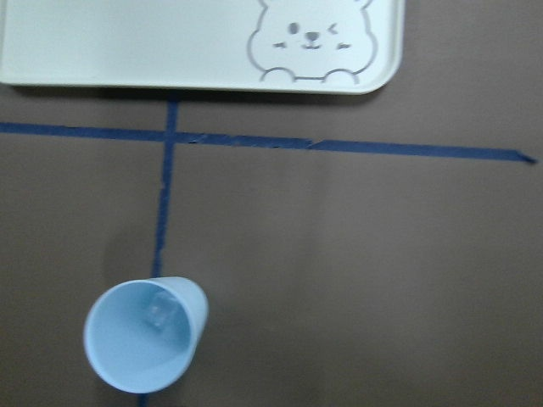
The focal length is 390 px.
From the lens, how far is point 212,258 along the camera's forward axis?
347mm

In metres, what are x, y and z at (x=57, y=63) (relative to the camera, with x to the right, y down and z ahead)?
(-0.198, -0.128, 0.360)

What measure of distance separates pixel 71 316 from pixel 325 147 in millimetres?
273

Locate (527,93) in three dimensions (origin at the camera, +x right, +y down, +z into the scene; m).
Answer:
(0.218, -0.093, 0.334)

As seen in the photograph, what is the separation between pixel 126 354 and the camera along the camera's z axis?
0.964ft

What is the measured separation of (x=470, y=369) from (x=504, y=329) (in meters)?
0.044

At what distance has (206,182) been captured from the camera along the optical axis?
0.349 m

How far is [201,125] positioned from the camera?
35.1 cm

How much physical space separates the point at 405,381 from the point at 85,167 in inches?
13.35

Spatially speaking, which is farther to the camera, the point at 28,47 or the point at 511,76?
the point at 28,47

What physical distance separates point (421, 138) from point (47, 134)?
13.24 inches

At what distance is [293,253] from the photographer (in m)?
0.343

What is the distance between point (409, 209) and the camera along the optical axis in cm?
33.8

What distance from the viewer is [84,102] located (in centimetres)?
35.9

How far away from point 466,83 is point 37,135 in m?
0.386

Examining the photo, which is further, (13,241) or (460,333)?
(13,241)

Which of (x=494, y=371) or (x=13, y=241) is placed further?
(x=13, y=241)

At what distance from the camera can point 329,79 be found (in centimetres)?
34.4

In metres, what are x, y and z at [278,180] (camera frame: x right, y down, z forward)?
(0.005, -0.019, 0.346)

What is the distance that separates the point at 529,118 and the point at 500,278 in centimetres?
13.9

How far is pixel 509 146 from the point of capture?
0.334m
